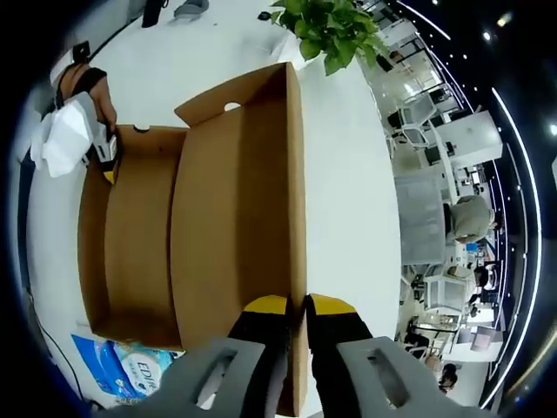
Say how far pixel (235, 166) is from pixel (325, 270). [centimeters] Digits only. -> 33.5
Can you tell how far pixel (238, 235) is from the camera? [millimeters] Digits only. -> 160
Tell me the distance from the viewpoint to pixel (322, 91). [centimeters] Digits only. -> 52.8
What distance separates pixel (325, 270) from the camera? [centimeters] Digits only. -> 41.6
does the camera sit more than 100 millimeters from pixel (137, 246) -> Yep
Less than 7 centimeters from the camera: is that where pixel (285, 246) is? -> Nope
